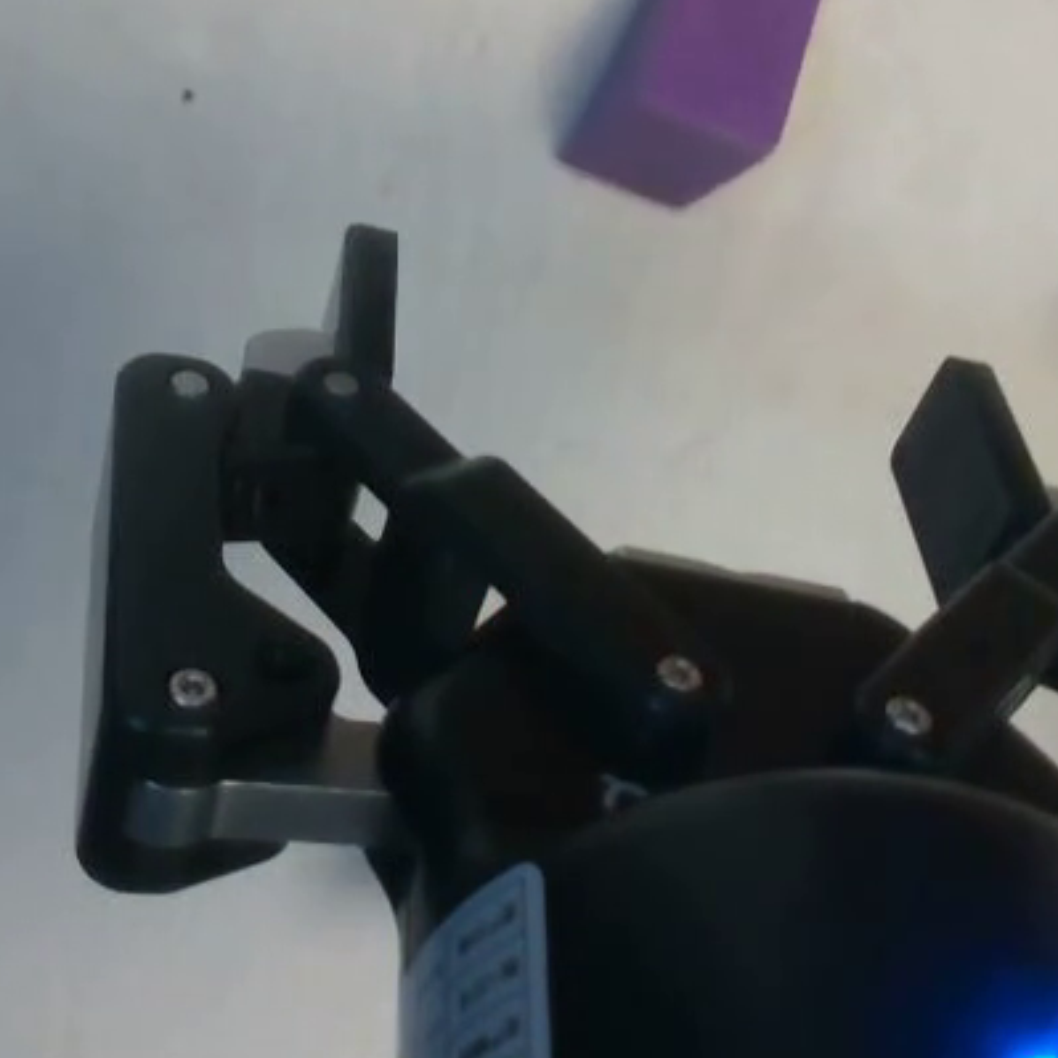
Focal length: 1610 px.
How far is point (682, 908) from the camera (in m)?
0.112
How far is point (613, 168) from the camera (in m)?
0.313
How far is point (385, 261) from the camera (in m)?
0.197
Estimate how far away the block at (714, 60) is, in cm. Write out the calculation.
True size: about 3.2 cm
Endpoints: (635, 19), (790, 99)
Size in pixels = sqrt((790 - 635)^2 + (99 - 19)^2) = 174 px
Depth = focal length * true size / size in pixels = 1610 * 3.2 / 174 = 29.6 cm
